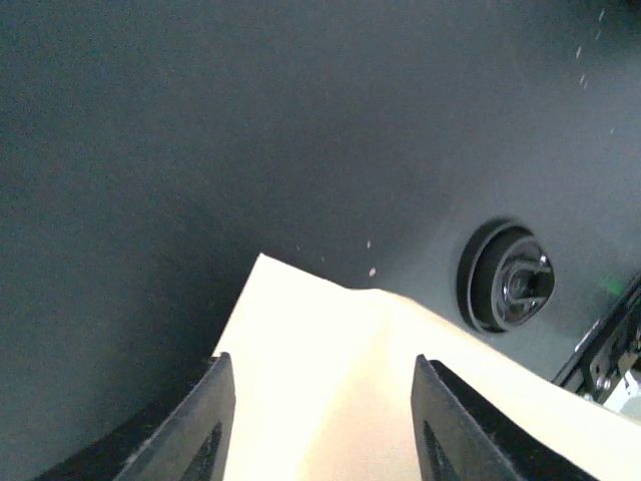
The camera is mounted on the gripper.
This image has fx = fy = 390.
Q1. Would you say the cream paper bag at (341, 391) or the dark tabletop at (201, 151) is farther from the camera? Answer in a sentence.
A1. Of the cream paper bag at (341, 391) and the dark tabletop at (201, 151), the more distant from the viewpoint is the cream paper bag.

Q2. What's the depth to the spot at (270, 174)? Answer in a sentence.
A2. The z-distance from the camera to the spot at (270, 174) is 20 cm.

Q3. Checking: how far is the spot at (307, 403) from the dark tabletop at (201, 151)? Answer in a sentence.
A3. The actual distance between the spot at (307, 403) and the dark tabletop at (201, 151) is close to 15 cm.

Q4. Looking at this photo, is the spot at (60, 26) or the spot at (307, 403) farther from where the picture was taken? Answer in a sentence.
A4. For the spot at (60, 26) versus the spot at (307, 403), the deeper object is the spot at (307, 403).

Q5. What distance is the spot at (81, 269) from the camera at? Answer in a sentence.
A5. The spot at (81, 269) appears at a camera distance of 16 cm.

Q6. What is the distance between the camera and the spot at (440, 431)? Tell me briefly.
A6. The spot at (440, 431) is at a depth of 7 cm.

